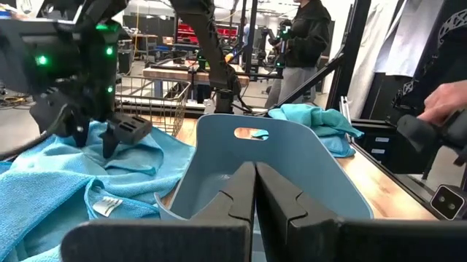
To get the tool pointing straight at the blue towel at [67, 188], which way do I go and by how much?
left by 195mm; down by 90mm
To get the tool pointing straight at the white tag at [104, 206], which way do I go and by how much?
left by 163mm; down by 119mm
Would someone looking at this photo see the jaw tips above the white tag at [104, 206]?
yes
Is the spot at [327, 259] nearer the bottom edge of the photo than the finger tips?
yes
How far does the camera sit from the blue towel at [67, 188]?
258mm
